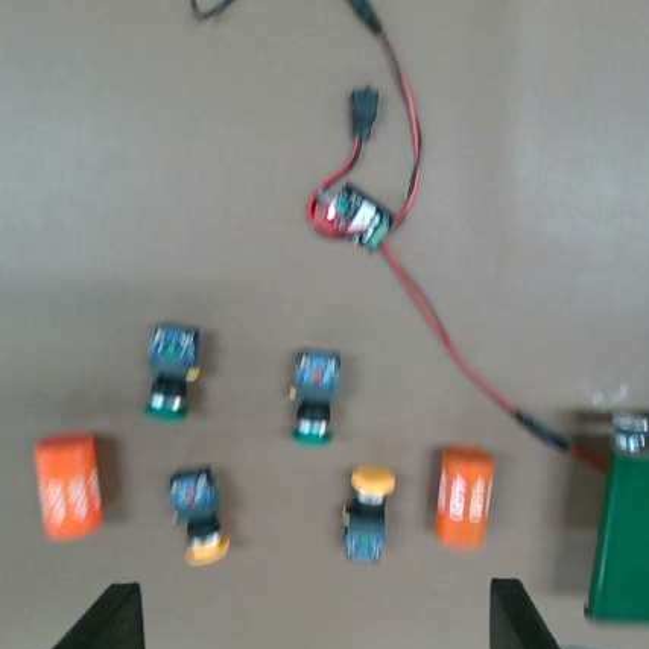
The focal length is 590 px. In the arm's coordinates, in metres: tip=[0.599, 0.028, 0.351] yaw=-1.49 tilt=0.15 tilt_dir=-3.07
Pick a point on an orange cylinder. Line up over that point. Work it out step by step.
Orange cylinder: pixel (465, 467)
Going straight down, the gripper lands at: (345, 344)
Error right in the image ≈ 0.099 m
Error up in the image ≈ -0.099 m
Image right, in the arm's axes = (cos(yaw), sin(yaw)) = (cos(-1.49), sin(-1.49)) = (0.081, -0.997)
Image up, in the arm's axes = (-sin(yaw), cos(yaw)) = (0.997, 0.081)
Move = error right × image right + error up × image up = 0.099 × (0.081, -0.997) + (-0.099) × (0.997, 0.081) = (-0.091, -0.107) m
Goal = tip + move = (0.599, 0.028) + (-0.091, -0.107) = (0.508, -0.079) m
Length of the move = √((-0.091)² + (-0.107)²) = 0.140 m
Already lined up (within 0.02 m)? 0.140 ≥ 0.02, so no
